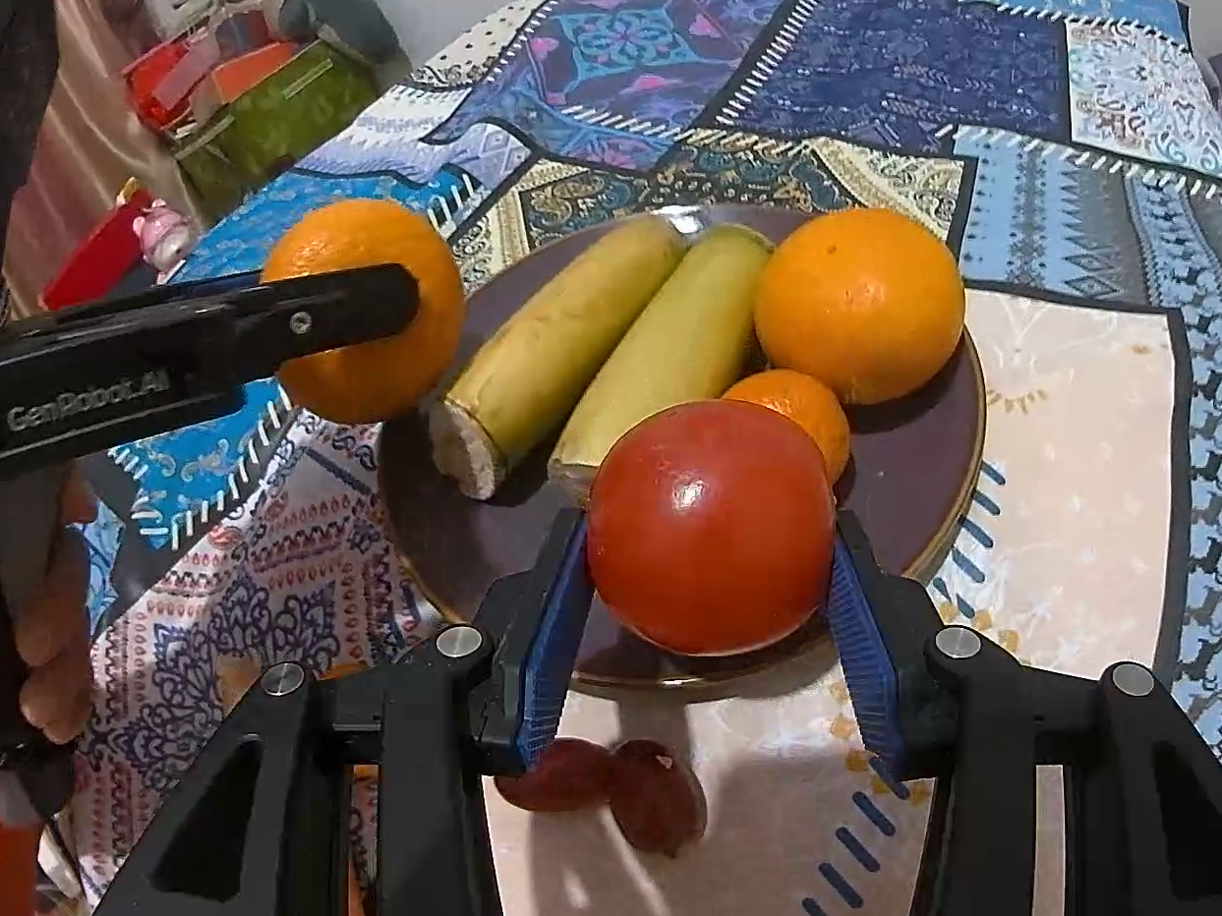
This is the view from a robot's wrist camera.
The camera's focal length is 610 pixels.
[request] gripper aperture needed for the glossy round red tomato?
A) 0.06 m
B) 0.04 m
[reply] B) 0.04 m
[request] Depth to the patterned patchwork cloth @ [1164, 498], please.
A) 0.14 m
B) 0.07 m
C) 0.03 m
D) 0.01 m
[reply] A) 0.14 m
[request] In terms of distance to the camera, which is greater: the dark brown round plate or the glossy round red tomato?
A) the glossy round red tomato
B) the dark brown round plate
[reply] B) the dark brown round plate
